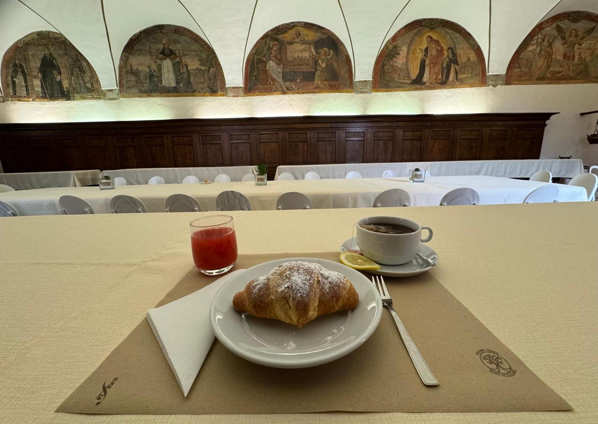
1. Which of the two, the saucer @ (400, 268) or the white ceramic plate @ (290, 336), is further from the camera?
the saucer
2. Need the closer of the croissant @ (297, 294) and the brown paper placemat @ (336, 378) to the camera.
the brown paper placemat
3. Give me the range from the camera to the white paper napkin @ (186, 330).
31.5 centimeters
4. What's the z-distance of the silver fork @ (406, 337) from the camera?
29.8 centimeters
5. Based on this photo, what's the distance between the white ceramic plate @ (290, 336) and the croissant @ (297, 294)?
4.2 centimeters
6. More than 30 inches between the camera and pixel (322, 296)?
nope
